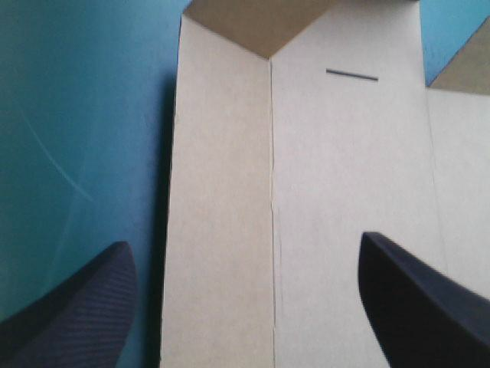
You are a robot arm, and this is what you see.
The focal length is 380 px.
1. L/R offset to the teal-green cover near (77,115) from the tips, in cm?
Left: 12.1 centimeters.
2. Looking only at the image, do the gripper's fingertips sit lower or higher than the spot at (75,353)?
Higher.
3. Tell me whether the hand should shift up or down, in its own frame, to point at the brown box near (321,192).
Down.
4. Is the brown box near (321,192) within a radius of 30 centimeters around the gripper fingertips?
Yes.
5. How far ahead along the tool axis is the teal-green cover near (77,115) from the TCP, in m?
0.176 meters.
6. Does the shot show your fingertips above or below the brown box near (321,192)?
Below.
